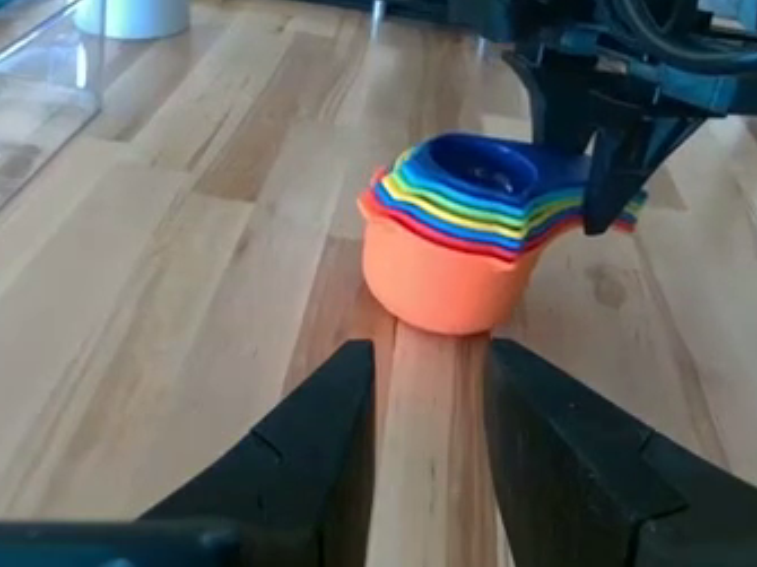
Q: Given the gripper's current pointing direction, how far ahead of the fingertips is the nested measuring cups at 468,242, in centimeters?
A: Something like 19.1 cm.
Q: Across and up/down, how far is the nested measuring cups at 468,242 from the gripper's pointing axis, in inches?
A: It's 1.2 in right and 1.8 in down in the gripper's frame.
